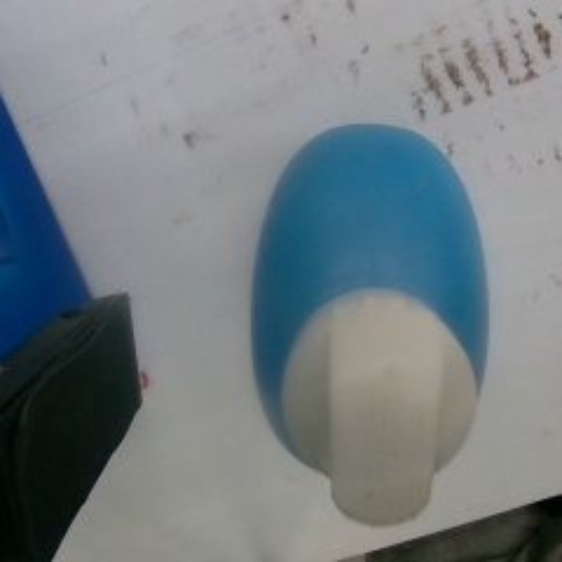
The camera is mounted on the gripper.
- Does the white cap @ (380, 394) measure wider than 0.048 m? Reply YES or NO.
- NO.
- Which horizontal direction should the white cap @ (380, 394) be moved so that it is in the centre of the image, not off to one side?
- Left.
